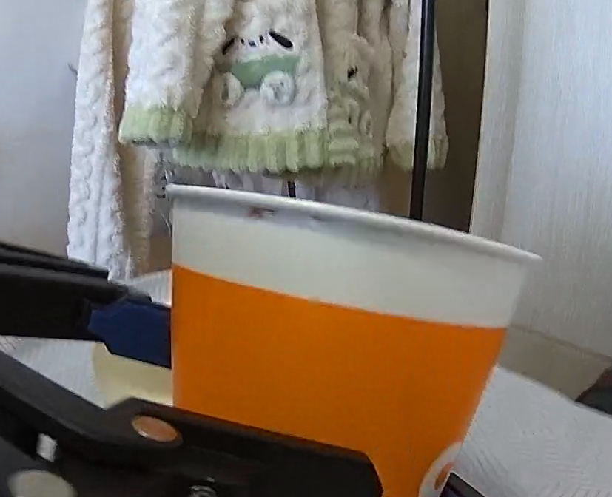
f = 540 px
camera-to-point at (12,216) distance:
126.3 cm
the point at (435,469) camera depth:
10.5 cm
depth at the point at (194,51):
63.5 cm
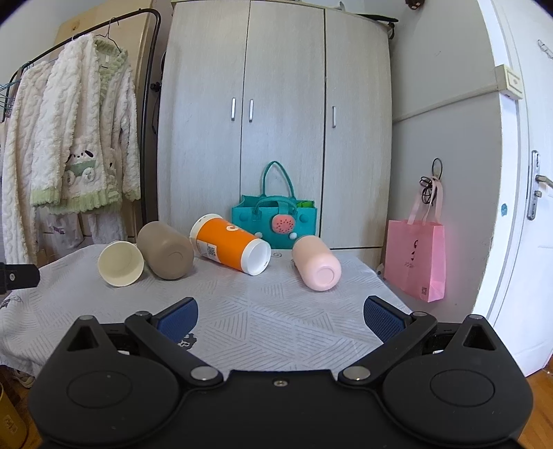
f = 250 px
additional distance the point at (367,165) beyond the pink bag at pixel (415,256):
24.8 cm
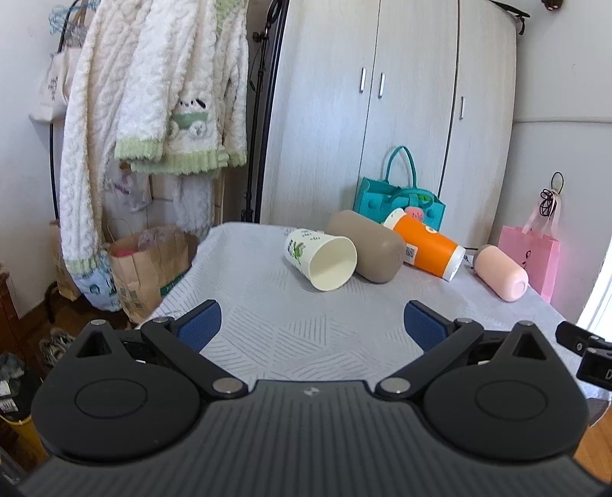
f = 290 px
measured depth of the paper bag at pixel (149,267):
83.8 cm
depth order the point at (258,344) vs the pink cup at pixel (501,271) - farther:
the pink cup at pixel (501,271)
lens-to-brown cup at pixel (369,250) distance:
35.1 cm
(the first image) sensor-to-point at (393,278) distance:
8.7 cm
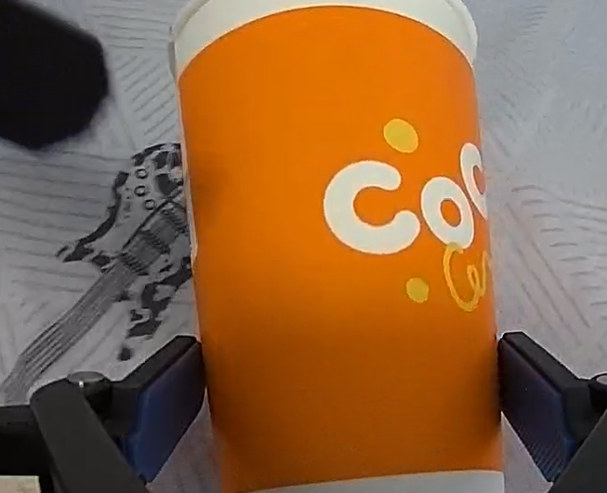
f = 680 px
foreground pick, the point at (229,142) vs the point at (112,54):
the point at (229,142)
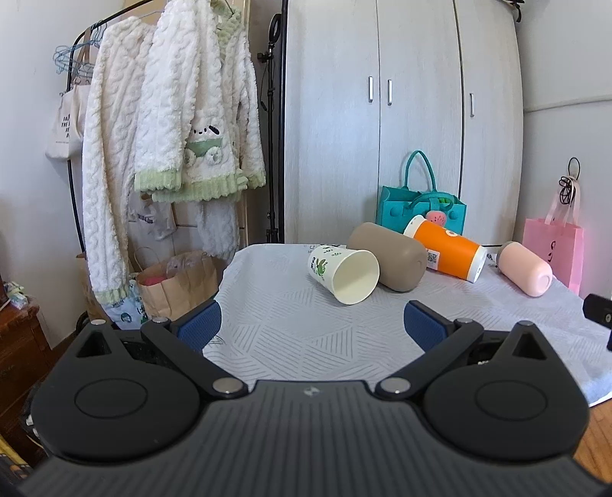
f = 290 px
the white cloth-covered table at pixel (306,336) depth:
27.3 cm
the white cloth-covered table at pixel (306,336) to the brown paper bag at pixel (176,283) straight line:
75.1 cm
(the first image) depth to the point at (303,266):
8.9 cm
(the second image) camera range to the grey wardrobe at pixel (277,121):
95.1 cm
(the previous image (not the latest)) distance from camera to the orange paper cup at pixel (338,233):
11.6 cm
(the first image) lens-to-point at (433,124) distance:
85.0 cm
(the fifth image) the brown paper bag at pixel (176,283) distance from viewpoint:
87.5 cm
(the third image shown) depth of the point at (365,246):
35.7 cm
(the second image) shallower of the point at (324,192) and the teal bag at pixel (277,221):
the teal bag at pixel (277,221)
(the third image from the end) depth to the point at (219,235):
41.1 cm
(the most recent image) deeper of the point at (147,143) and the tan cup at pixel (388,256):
the point at (147,143)
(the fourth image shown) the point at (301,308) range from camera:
11.3 cm
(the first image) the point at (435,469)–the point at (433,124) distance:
80.4 cm
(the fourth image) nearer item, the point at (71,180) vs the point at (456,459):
the point at (456,459)
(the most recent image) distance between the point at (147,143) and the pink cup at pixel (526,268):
75.7 cm
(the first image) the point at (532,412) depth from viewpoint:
29.0 cm
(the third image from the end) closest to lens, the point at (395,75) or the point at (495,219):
the point at (395,75)
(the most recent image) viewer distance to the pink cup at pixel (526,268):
33.6 cm
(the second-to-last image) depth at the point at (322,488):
10.5 cm
